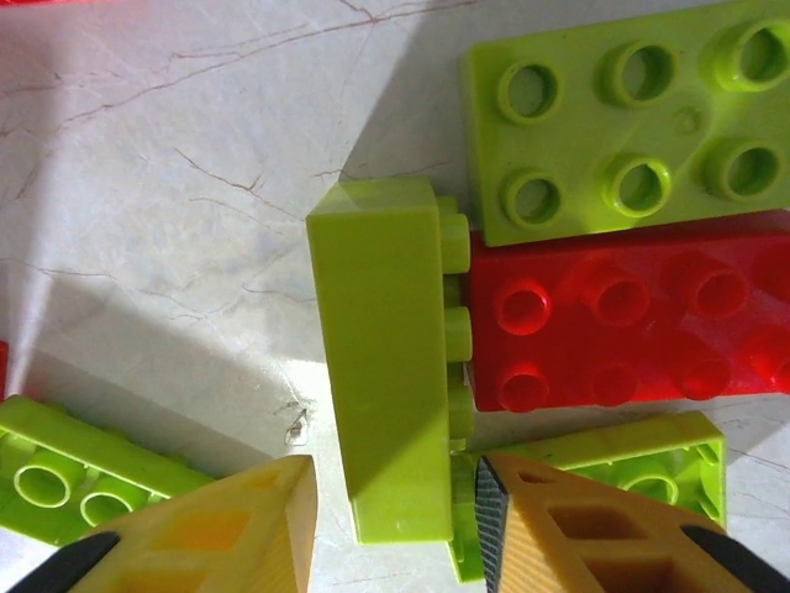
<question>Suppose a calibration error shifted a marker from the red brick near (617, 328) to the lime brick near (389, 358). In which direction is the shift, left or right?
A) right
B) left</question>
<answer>B</answer>
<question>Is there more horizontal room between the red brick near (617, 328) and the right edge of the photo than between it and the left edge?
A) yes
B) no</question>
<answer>B</answer>
